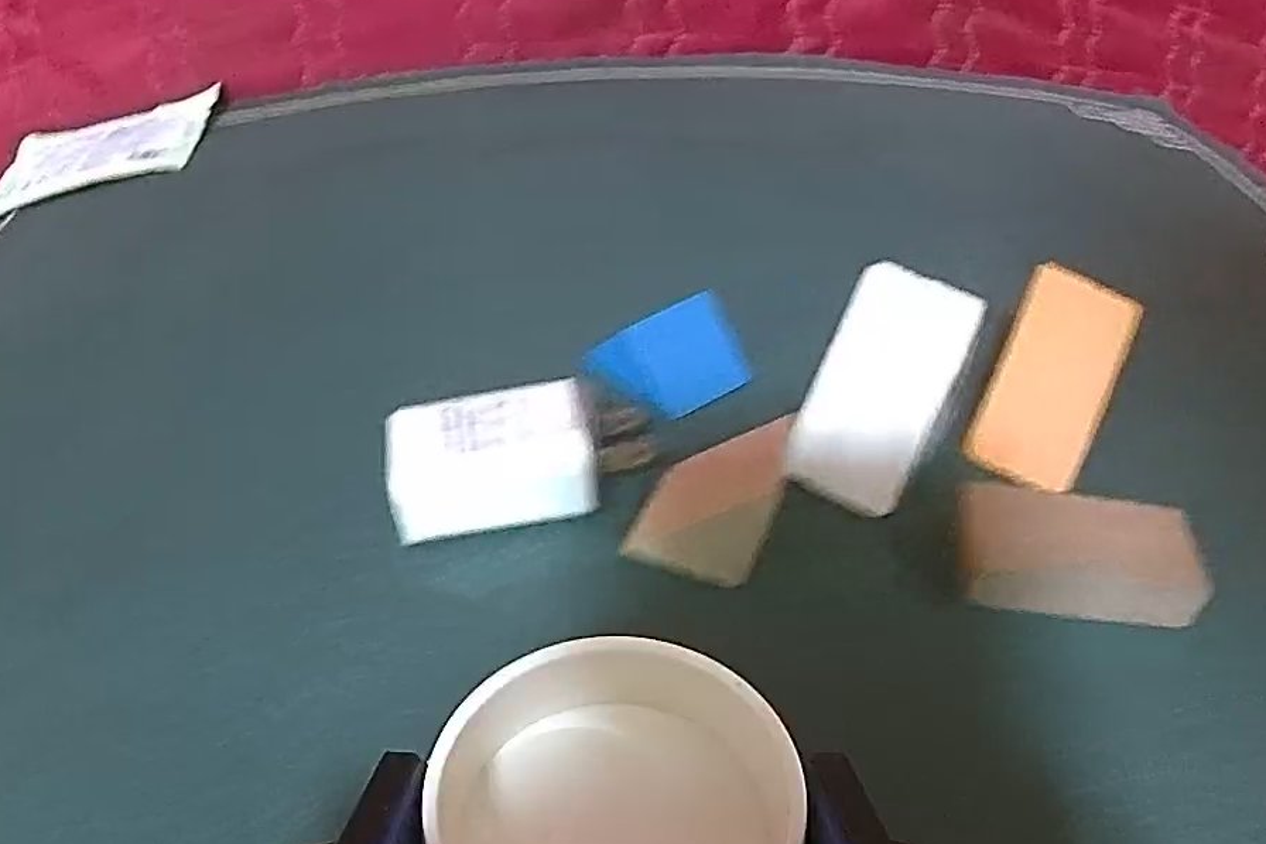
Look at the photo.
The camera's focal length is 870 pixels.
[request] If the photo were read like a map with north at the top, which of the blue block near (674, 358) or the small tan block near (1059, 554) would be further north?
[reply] the blue block
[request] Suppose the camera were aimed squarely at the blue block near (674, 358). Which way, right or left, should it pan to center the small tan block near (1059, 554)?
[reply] right
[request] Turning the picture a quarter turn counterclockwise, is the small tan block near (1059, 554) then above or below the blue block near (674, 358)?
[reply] above
